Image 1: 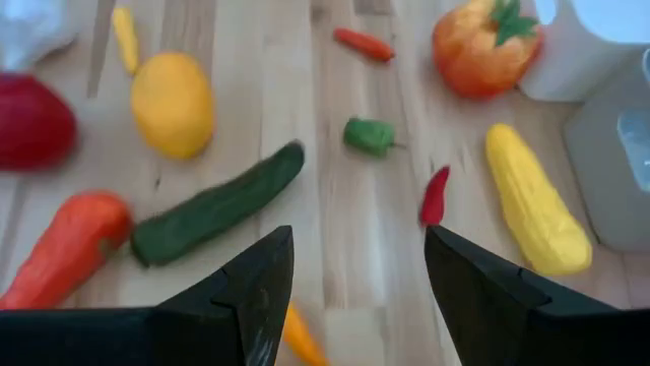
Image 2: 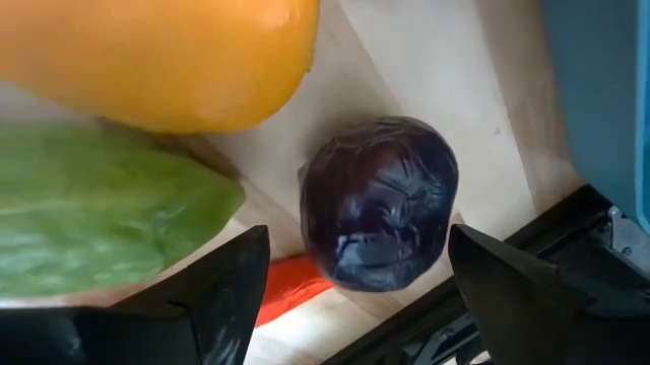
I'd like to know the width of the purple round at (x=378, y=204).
5.5 centimeters
